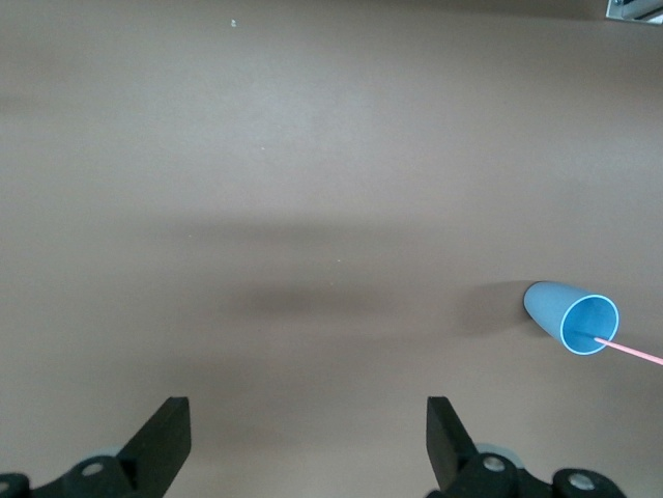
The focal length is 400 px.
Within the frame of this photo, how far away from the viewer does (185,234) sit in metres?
0.520

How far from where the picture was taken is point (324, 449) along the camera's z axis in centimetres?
61.6

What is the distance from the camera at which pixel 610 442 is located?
2.222 feet

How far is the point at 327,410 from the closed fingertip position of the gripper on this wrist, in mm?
470

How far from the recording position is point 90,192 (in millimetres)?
495

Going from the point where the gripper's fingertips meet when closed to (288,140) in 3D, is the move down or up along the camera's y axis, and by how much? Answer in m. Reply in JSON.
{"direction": "up", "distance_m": 0.204}

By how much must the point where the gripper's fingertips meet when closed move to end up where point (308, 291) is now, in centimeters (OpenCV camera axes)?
(-2.6, -1.0, 39.3)

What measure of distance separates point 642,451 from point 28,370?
97.8 cm

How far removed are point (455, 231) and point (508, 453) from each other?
389mm

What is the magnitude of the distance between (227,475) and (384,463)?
245 mm

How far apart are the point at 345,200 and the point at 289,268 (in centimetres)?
11.8

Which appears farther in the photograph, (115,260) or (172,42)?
(115,260)

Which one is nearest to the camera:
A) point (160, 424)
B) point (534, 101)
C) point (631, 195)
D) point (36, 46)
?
point (160, 424)

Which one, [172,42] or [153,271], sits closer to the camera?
[172,42]

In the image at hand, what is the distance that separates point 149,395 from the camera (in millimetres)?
568

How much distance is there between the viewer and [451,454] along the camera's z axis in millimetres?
116

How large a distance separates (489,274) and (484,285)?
0.018 meters

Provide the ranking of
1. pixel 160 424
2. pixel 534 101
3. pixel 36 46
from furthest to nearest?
pixel 534 101 → pixel 36 46 → pixel 160 424

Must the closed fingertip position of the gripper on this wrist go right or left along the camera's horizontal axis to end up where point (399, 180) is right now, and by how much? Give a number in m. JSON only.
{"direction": "right", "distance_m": 0.096}

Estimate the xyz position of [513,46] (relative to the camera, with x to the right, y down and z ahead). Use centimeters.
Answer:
(22.7, -26.4, 50.7)

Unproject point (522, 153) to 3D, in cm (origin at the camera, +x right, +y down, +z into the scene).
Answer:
(25.5, -13.6, 54.1)

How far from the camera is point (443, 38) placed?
497mm

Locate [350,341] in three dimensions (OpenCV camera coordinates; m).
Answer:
(0.023, 0.127, 0.581)

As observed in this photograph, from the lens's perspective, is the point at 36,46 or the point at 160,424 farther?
the point at 36,46

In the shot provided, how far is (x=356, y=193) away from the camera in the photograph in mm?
531

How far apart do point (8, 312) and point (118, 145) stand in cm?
26.6

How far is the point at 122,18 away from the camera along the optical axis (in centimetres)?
45.5
